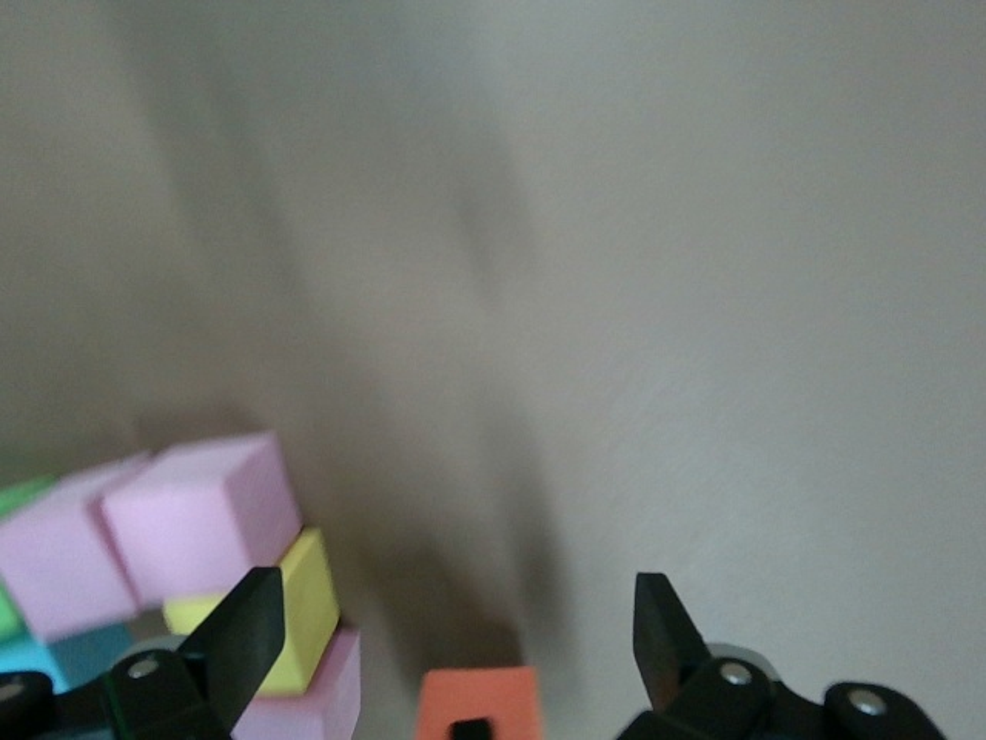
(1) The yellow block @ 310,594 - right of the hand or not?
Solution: No.
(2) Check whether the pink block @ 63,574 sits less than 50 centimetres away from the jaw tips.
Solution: Yes.
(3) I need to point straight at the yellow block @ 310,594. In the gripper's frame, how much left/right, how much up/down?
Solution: 9.1 centimetres to the left, then 6.9 centimetres down.
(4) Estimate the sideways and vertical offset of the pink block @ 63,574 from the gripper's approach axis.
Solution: 20.4 centimetres to the left, then 4.6 centimetres down.
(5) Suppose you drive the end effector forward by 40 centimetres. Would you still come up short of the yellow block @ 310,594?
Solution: No.
